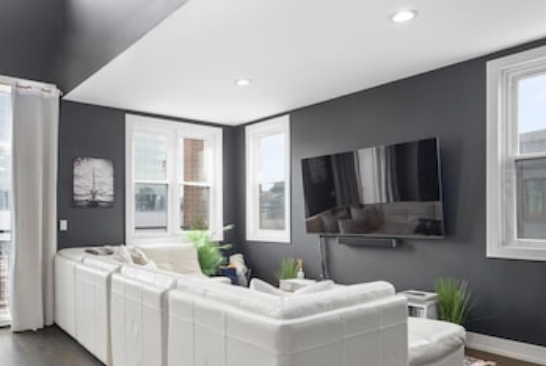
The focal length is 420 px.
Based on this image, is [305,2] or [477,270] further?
[477,270]

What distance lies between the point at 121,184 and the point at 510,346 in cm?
426

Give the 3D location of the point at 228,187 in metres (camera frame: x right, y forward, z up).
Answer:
(-0.69, 6.22, -0.09)

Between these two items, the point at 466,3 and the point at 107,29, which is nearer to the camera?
the point at 466,3

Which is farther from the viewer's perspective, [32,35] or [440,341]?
[32,35]

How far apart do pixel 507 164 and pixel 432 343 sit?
188cm

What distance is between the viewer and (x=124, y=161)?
509 cm

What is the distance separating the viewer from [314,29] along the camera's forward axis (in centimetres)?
325

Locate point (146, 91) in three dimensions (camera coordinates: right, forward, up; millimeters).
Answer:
(-1355, 4466, 945)

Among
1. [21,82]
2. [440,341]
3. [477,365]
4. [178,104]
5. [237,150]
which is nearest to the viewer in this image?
[440,341]

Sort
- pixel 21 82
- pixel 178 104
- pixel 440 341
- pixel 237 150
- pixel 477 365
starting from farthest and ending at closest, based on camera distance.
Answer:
pixel 237 150
pixel 178 104
pixel 21 82
pixel 477 365
pixel 440 341

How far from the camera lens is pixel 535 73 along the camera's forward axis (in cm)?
386

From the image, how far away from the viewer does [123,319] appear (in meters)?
2.75

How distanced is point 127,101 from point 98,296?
246 cm

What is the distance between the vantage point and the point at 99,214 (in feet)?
15.8

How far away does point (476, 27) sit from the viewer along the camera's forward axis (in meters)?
3.46

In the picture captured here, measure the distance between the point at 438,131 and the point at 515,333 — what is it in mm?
1866

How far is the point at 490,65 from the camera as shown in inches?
158

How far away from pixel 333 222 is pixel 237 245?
1.84 meters

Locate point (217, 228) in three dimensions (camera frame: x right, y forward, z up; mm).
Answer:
(-833, 6049, -671)

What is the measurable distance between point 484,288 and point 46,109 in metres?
4.60

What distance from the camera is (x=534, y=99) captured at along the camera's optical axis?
3872 mm

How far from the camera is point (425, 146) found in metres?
4.19
